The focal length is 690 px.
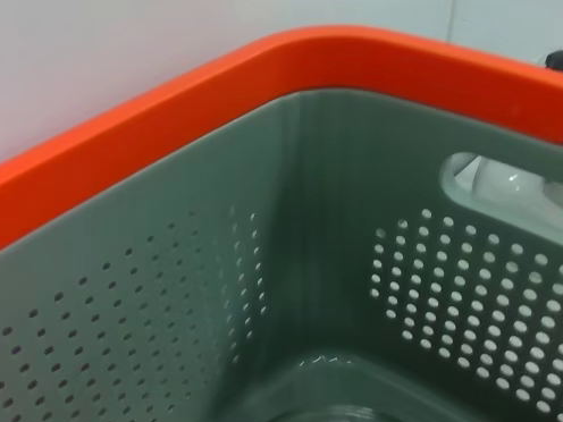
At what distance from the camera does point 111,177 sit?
0.236m

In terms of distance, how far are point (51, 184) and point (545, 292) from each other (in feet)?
0.640

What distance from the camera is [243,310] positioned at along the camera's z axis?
0.332m

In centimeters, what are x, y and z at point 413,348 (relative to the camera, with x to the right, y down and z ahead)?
(6.7, 7.0, 34.8)

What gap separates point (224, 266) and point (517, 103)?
0.451 feet

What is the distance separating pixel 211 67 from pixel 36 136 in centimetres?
6.6

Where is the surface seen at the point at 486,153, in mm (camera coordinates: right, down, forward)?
(78, -22, 267)

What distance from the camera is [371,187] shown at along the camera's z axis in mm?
306

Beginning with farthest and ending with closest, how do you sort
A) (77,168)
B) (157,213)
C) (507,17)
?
(507,17) > (157,213) > (77,168)

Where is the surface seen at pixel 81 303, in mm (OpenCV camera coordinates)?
(-72, 33, 250)

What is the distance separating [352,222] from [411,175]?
4.2cm

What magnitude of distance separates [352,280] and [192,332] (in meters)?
0.085

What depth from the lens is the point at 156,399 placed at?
312mm

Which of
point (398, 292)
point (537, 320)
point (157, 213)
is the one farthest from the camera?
point (398, 292)

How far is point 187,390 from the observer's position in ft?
1.074

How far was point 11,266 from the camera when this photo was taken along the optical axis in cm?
22.1

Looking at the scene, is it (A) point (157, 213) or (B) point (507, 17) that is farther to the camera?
(B) point (507, 17)

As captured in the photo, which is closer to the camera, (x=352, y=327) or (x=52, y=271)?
(x=52, y=271)

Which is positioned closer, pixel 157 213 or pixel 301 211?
pixel 157 213

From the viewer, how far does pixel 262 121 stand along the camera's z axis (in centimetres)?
27.9

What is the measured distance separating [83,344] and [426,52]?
0.168 m

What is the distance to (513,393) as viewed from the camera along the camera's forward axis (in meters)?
0.326

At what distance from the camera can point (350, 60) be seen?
0.902 feet
